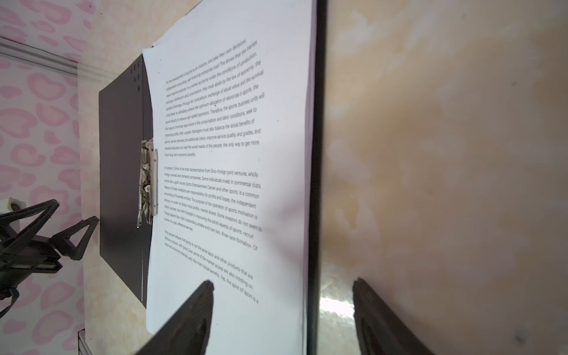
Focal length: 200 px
Operator: Should a rope on the scuffed metal clip at x=148, y=154 be pulled rightwards to centre it in the frame?
Robot: Yes.
Operator: A robot reported the scuffed metal clip at x=148, y=154 as the more distant object compared with the book at x=229, y=64. Was that report accurate?
Robot: Yes.
